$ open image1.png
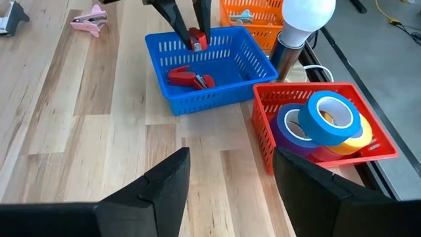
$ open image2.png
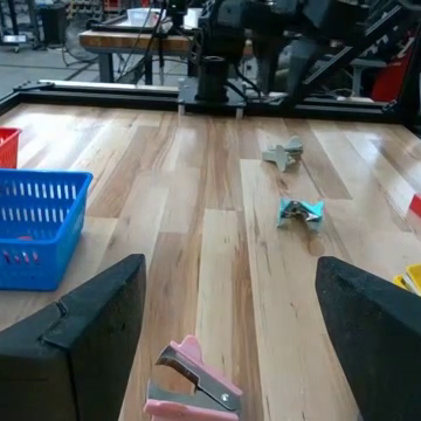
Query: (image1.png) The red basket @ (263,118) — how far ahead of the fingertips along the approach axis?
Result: 0.129 m
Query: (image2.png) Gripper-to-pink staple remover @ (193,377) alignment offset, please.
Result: Left: 0.014 m, down: 0.117 m
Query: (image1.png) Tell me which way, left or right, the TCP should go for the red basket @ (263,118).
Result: Right
